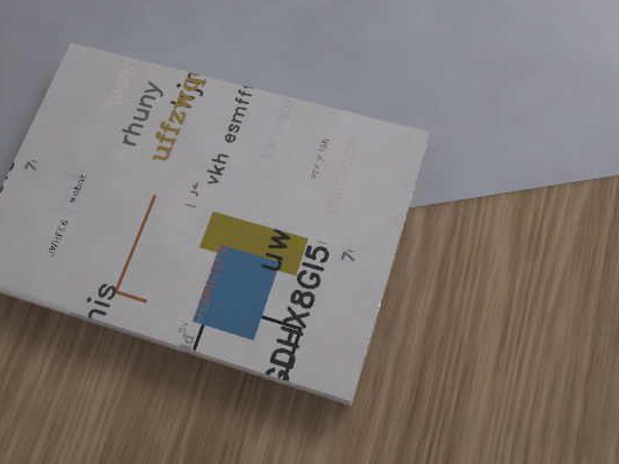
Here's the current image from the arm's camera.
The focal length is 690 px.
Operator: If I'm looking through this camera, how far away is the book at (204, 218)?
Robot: Roughly 0.291 m from the viewpoint.
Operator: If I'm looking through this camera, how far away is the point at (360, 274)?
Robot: Roughly 0.278 m from the viewpoint.
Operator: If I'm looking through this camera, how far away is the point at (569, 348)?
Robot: Roughly 0.276 m from the viewpoint.
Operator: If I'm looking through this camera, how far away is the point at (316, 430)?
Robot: Roughly 0.275 m from the viewpoint.
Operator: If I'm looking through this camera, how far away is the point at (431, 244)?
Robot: Roughly 0.293 m from the viewpoint.
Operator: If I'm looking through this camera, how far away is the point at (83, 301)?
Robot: Roughly 0.284 m from the viewpoint.
